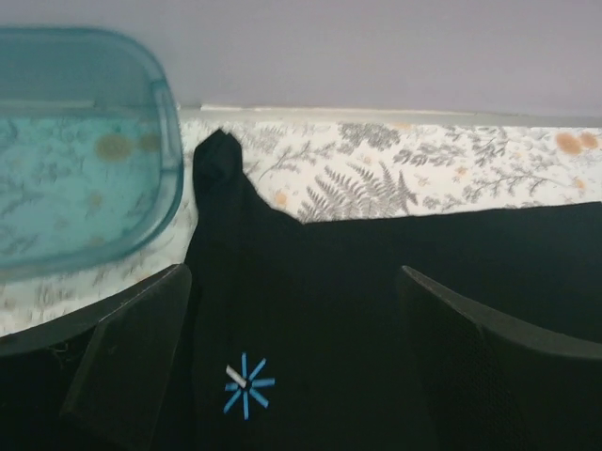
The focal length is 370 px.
lens-to-spot at pixel (77, 239) distance	361 millimeters
the spot at pixel (547, 189) camera distance	486 millimeters
the spot at pixel (387, 260) minus the spot at pixel (182, 296) depth	265 millimeters
the spot at pixel (159, 323) depth estimate	118 millimeters
the spot at pixel (568, 18) camera distance	396 millimeters
3D distance between the spot at pixel (159, 323) and the spot at pixel (547, 189)	537 millimeters
